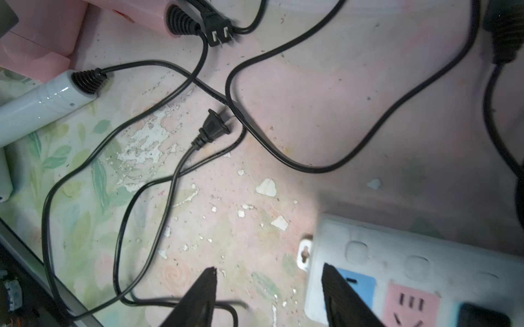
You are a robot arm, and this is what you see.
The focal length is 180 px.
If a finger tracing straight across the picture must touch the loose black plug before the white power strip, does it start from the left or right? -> Left
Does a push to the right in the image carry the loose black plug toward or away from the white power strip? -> Toward
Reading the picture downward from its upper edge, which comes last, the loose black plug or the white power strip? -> The white power strip
